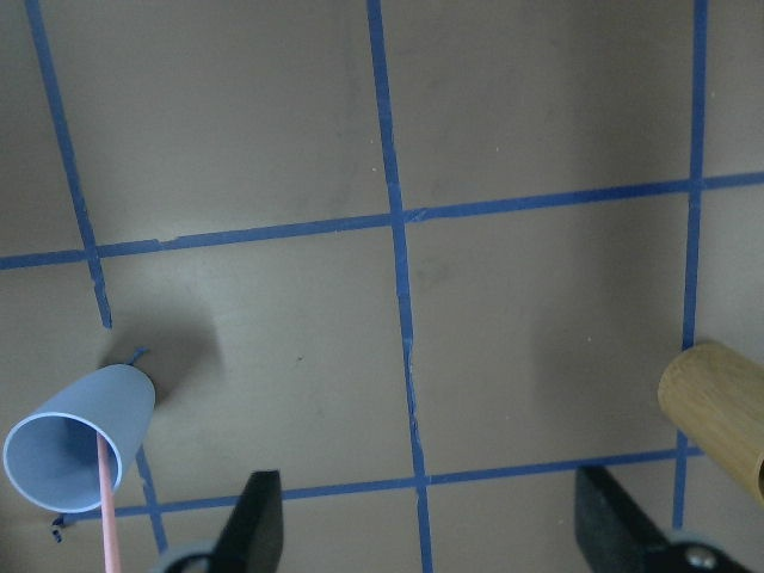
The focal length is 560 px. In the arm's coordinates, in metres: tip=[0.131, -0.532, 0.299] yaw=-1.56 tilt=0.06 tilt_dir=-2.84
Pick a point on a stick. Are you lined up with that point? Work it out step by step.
Stick: at (104, 476)
Where the gripper would land: (392, 294)
Offset right in the picture ~ -0.204 m
Offset up in the picture ~ -0.106 m
Picture right, in the arm's axes = (cos(yaw), sin(yaw)) = (cos(-1.56), sin(-1.56)) = (0.011, -1.000)
Picture up, in the arm's axes = (-sin(yaw), cos(yaw)) = (1.000, 0.011)
Move = offset right * picture right + offset up * picture up = -0.204 * (0.011, -1.000) + (-0.106) * (1.000, 0.011) = (-0.108, 0.203) m
Target = tip + move = (0.131, -0.532) + (-0.108, 0.203) = (0.023, -0.329) m
Distance to move = sqrt((-0.108)**2 + 0.203**2) = 0.230 m
Lined up (within 0.02 m)? 0.230 >= 0.02, so no
